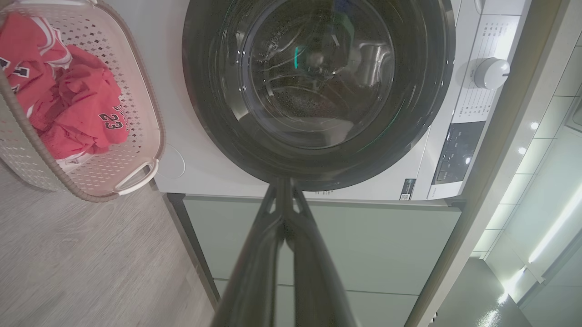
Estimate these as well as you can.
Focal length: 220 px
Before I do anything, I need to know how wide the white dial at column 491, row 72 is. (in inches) About 2.4in.
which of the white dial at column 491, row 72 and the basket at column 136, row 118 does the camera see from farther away The basket.
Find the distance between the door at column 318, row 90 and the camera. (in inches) About 19.0in.
